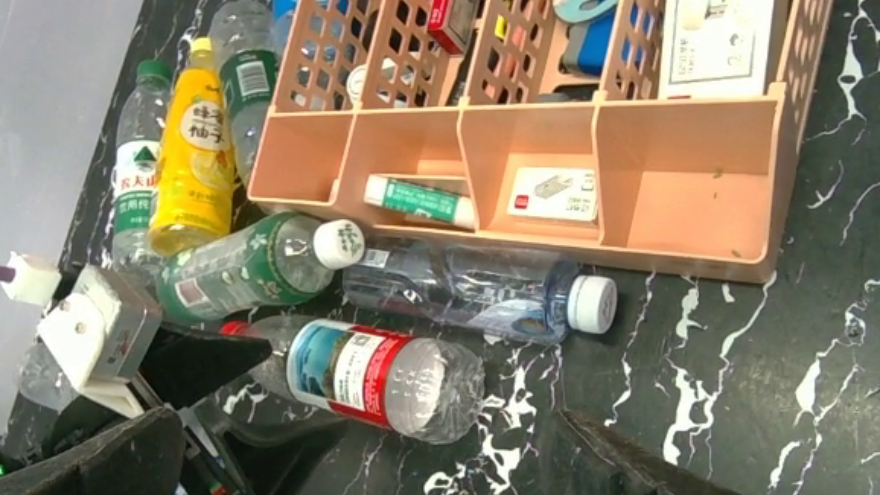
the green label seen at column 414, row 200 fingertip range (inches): 11.8
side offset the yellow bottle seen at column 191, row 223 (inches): 6.1 to the left
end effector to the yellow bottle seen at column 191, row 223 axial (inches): 13.8
